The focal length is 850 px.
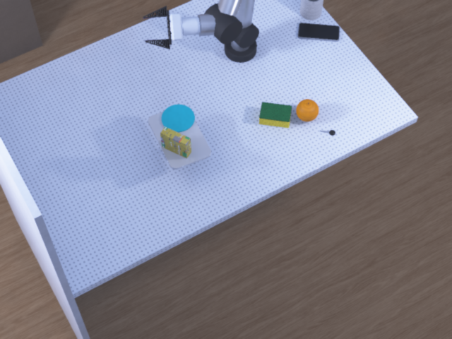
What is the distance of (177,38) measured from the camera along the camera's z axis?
2.461m

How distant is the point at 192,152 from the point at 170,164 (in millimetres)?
79

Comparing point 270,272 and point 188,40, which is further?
point 270,272

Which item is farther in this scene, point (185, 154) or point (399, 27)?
point (399, 27)

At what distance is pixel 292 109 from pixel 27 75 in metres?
0.888

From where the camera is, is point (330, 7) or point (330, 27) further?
point (330, 7)

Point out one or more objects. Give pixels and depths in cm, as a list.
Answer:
- coaster [178, 118]: 262.2 cm
- phone [318, 32]: 291.6 cm

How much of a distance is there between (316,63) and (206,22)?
1.750 feet

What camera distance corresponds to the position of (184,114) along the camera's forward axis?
2.630 meters

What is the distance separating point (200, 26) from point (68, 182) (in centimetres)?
63.2

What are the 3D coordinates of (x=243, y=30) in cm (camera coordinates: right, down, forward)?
(5.6, -44.9, 274.2)

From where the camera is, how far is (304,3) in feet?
9.514

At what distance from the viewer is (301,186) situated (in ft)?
11.756

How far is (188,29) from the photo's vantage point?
8.091 feet

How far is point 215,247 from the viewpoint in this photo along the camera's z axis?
11.265 feet

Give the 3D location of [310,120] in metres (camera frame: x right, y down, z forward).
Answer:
(0.269, -0.156, 2.697)

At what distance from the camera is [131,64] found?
2.854 m

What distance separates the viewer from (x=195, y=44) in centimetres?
289.9
